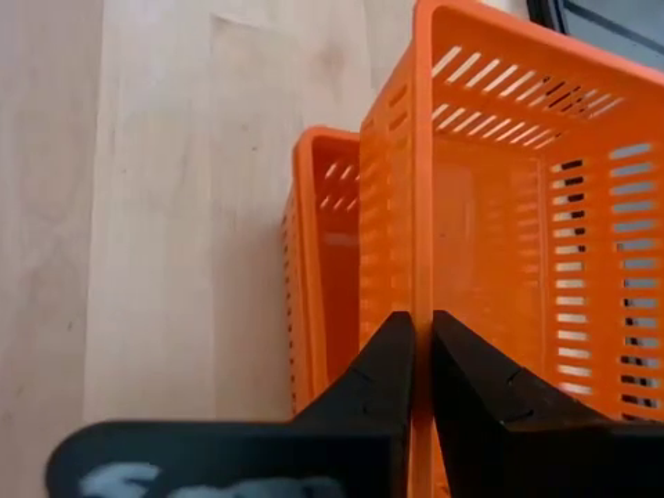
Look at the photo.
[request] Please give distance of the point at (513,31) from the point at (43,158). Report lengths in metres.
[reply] 0.176 meters.
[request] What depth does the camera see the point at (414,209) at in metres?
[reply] 0.100 meters.
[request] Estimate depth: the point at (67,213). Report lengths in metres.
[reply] 0.183 meters.
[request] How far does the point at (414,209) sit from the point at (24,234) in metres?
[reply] 0.152 meters.
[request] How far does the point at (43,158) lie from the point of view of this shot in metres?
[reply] 0.185 meters.
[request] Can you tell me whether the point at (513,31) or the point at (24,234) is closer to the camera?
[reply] The point at (513,31).
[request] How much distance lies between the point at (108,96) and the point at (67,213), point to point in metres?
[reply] 0.055 meters.
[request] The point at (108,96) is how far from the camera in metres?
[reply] 0.201 meters.
